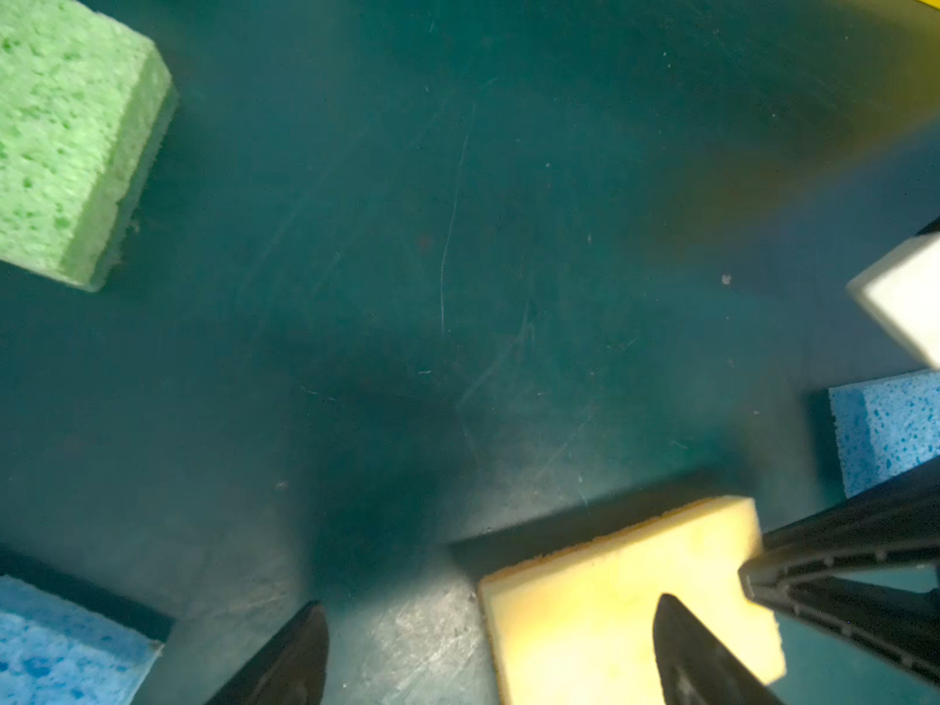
**Question:** If something is placed just left of the blue sponge @ <893, 415> in the picture, is it on the side of the blue sponge @ <893, 415> that faces the outer green sponge @ <51, 84>?
**Answer:** yes

**Question:** To nudge the blue sponge @ <893, 415> with the gripper, which way should the gripper head, left or right, from the camera's view?
**Answer:** right

**Question:** Which of the blue sponge @ <893, 415> or the outer green sponge @ <51, 84> would a ball rolled straight from the camera at constant speed take longer to hit, if aimed at each in turn?
**Answer:** the blue sponge

**Question:** Would shifting the yellow sponge @ <573, 603> a little to the left in the picture bring it closer to the outer green sponge @ <51, 84> there?
**Answer:** yes

